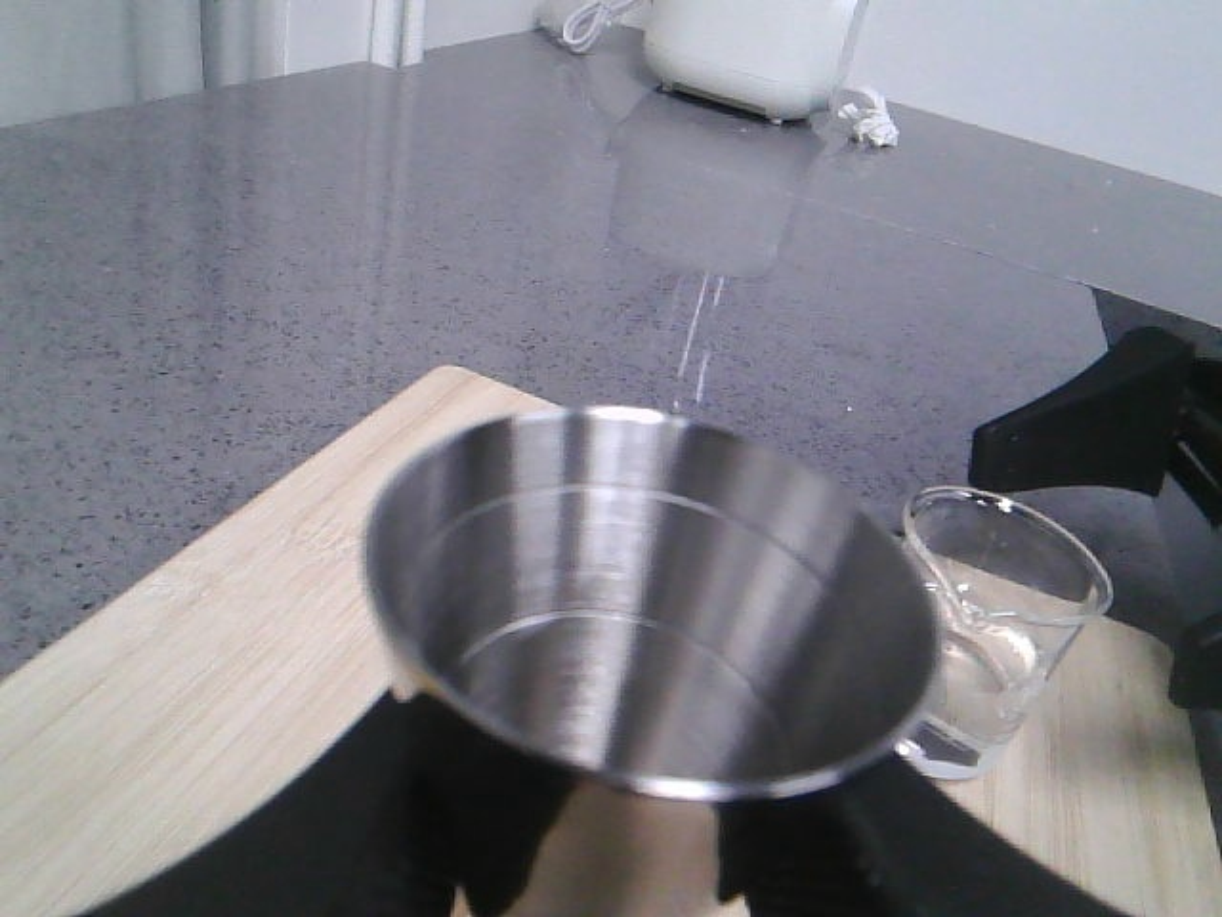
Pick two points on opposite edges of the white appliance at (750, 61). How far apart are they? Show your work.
True span ≈ 20.6 cm
Endpoints: (648, 61), (848, 61)
Apparent span = 848 - 648 = 200 px
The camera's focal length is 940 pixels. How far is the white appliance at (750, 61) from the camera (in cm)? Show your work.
Distance from the camera = focal length · true span / apparent span = 940 · 20.6 / 200 = 96.8 cm
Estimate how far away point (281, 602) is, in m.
0.24
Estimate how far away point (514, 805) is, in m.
0.06
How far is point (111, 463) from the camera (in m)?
0.30
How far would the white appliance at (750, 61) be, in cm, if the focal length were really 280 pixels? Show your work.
Distance from the camera = focal length · true span / apparent span = 280 · 20.6 / 200 = 28.8 cm
